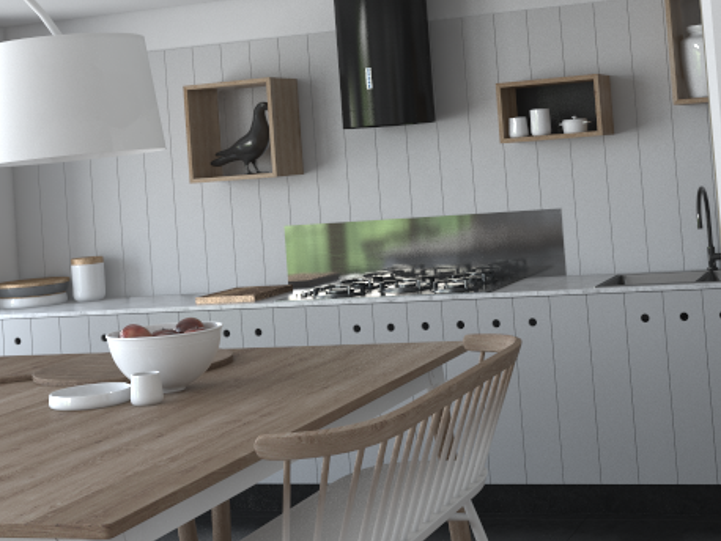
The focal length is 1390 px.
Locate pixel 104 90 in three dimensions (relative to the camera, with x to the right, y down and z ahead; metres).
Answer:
(-0.61, -0.43, 3.33)

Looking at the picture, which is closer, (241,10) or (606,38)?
(606,38)

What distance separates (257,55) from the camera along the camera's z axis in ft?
21.6

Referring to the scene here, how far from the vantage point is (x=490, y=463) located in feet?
18.9

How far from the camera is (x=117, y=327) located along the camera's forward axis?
6361mm

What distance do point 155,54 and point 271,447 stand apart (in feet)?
14.2

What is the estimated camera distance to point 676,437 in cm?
547

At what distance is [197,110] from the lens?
21.4 ft

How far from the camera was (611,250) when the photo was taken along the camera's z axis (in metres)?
6.06

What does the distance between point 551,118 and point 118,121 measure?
3108mm

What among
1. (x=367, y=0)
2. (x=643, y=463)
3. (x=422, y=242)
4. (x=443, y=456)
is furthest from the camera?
(x=422, y=242)

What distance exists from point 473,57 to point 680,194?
1114 millimetres

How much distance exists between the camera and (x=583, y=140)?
238 inches

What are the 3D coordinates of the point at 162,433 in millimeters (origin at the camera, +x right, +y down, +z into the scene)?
(-442, 362, 3245)

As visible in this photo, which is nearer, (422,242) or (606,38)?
(606,38)

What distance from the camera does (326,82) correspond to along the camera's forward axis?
6.48 metres

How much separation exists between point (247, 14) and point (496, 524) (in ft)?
8.72

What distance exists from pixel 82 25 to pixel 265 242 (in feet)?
4.81

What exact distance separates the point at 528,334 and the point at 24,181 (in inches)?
114

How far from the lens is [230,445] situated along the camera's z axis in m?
3.03

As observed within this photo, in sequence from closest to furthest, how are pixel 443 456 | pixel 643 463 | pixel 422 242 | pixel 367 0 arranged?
pixel 443 456 → pixel 643 463 → pixel 367 0 → pixel 422 242

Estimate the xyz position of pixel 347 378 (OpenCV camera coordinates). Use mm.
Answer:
(-32, 285, 3805)

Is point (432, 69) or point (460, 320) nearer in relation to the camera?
point (460, 320)
